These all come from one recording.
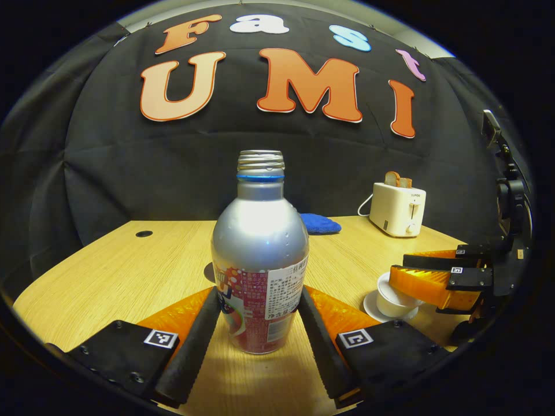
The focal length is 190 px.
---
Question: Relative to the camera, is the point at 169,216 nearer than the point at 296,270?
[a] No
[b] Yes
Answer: a

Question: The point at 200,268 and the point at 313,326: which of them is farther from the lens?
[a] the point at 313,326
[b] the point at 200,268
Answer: b

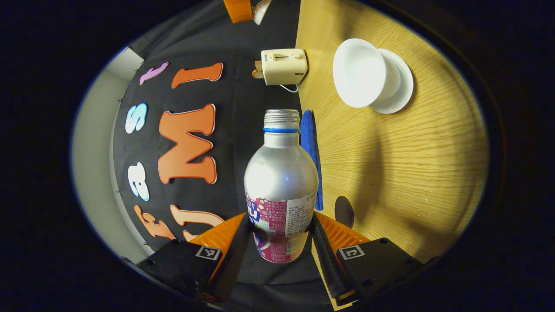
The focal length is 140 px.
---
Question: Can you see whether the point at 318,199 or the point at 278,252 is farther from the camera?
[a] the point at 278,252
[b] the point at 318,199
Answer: b

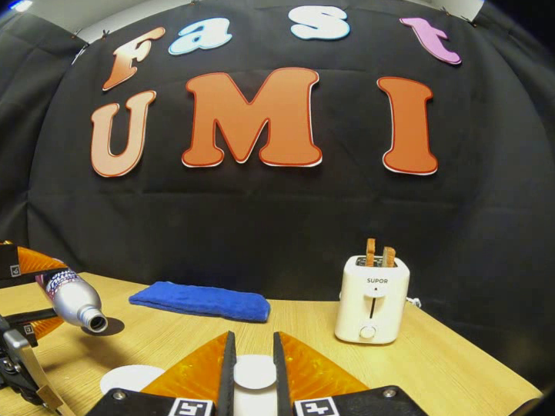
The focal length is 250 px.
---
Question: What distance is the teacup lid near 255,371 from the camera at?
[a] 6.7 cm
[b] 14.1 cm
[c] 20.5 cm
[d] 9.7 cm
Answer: d

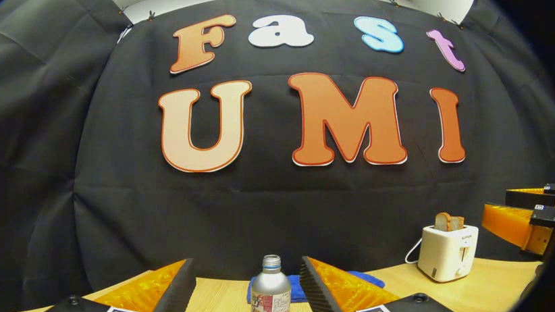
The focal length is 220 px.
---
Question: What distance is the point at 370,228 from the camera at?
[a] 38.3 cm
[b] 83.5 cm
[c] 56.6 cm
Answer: c

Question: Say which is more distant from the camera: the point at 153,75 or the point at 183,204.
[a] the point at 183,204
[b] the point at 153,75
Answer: b

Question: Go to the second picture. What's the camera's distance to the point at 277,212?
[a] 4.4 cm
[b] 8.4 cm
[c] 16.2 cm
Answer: b

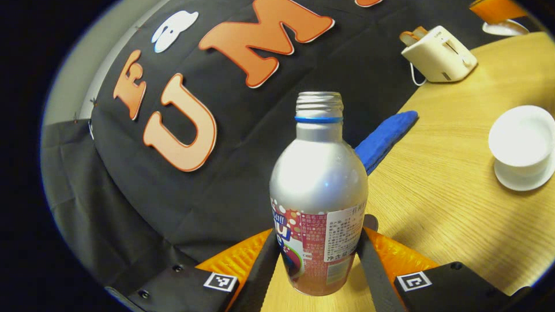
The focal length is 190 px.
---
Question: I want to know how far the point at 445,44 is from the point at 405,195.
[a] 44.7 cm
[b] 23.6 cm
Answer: a

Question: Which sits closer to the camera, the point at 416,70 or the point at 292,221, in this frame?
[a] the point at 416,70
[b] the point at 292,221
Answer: b

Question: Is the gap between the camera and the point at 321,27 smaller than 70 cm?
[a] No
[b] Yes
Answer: b

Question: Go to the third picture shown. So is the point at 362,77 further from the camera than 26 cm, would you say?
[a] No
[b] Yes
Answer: b

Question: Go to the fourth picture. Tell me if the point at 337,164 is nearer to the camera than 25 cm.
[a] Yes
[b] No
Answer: b

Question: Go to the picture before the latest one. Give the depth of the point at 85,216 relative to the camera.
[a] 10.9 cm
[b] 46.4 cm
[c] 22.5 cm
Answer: b

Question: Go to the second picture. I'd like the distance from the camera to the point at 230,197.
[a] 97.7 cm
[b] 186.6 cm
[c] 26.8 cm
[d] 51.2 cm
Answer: d

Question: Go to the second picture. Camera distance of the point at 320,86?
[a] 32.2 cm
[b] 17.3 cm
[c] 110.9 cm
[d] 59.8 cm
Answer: a

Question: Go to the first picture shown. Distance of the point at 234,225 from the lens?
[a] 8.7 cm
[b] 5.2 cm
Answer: a

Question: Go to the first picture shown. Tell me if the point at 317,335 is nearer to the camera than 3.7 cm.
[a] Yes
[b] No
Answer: b

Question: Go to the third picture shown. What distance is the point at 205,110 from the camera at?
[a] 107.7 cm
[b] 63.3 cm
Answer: b

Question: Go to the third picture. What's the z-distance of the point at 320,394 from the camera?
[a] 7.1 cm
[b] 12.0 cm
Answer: a

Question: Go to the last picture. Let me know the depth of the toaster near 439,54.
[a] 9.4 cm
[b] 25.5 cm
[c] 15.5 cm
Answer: b

